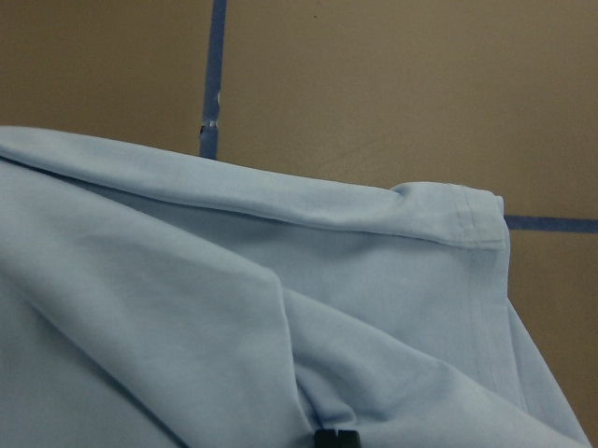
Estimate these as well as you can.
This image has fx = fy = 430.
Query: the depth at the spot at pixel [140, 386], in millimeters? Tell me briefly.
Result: From where the picture was taken, the spot at pixel [140, 386] is about 166mm away.
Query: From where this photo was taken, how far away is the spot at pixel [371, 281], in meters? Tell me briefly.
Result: The distance between the lens and the spot at pixel [371, 281] is 0.212m.
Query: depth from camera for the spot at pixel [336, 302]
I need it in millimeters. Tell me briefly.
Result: The depth of the spot at pixel [336, 302] is 207mm.
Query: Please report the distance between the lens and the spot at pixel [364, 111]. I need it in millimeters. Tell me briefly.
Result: The spot at pixel [364, 111] is at a depth of 290mm.
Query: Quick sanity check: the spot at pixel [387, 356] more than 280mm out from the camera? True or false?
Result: False
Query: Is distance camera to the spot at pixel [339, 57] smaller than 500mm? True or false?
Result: True
